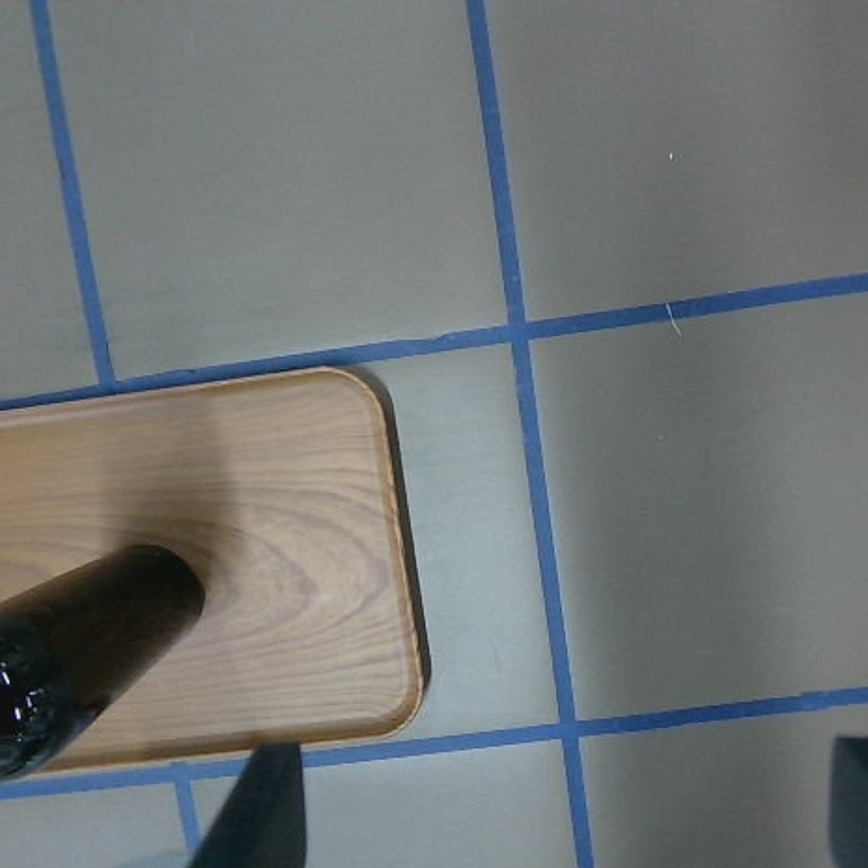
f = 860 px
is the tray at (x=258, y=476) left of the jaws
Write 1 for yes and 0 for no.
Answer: 1
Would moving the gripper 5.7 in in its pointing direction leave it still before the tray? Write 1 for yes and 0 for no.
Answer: 1
